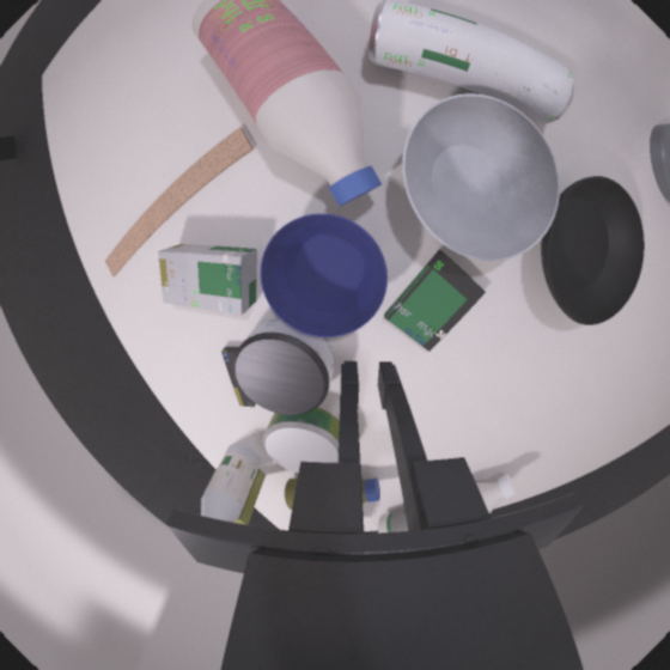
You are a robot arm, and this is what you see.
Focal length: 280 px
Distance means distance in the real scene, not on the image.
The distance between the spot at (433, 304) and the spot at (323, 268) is 8.9 cm.
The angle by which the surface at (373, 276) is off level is 62°.
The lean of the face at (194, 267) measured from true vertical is 90°.
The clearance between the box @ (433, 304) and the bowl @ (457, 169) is 2.0 cm.
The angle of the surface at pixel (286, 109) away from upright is 75°.
